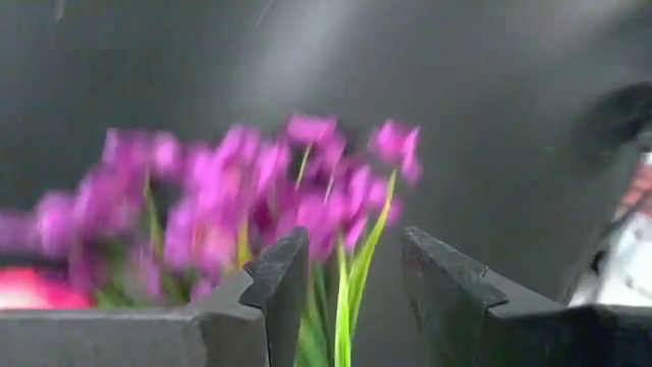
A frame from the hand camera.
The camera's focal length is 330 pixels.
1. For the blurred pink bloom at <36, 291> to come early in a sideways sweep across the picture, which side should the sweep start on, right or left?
Left.
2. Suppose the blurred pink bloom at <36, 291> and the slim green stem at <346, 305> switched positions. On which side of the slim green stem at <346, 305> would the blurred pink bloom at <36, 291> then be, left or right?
Right.
